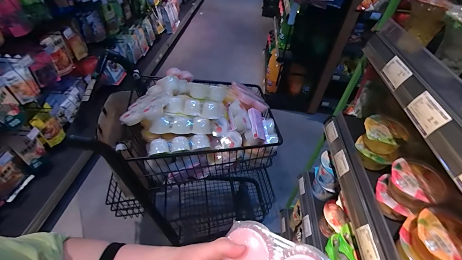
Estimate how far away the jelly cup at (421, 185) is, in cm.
42.0
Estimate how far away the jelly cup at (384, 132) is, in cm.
50.6
